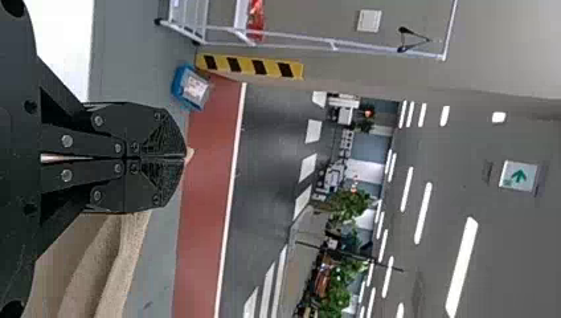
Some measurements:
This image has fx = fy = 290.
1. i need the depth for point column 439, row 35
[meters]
1.599
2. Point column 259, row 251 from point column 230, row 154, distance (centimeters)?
222.1
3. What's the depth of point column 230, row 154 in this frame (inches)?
116.4
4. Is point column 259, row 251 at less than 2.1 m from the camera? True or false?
False.
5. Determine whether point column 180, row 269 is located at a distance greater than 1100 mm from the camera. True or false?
True.
